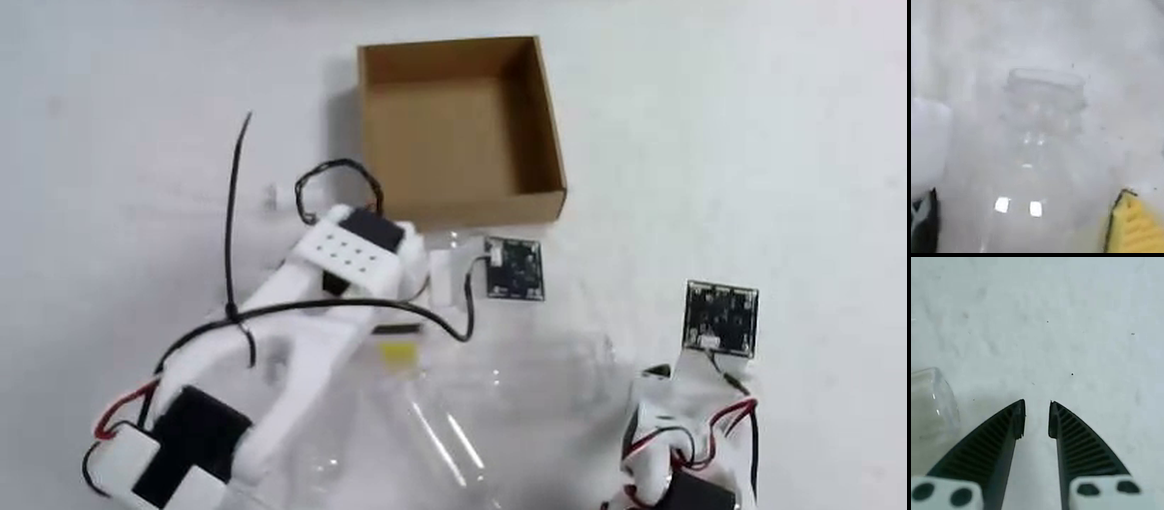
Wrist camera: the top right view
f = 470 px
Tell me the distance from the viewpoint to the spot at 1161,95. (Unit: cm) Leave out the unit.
13.0

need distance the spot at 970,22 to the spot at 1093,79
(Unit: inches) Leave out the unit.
1.4

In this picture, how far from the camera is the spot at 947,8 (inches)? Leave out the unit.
4.9

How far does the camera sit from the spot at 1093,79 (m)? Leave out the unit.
0.129

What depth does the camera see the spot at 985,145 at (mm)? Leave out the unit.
137

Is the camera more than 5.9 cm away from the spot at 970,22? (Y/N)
Y.

